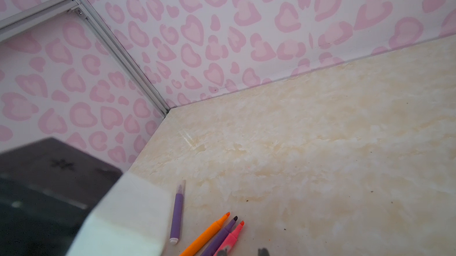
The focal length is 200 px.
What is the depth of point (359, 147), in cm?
31.5
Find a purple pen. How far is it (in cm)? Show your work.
Location: (178, 205)
Edge pixels: (174, 244), (181, 182)
Apparent size = √((181 − 174)² + (244 − 182)²) = 62 px
Actual size ≈ 12.7 cm
Depth = focal length × actual size ÷ apparent size = 200 × 12.7 ÷ 62 = 41.0 cm
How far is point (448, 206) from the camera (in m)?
0.22
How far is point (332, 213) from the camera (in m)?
0.27
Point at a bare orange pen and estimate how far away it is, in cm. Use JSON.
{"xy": [213, 229], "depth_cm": 32.5}
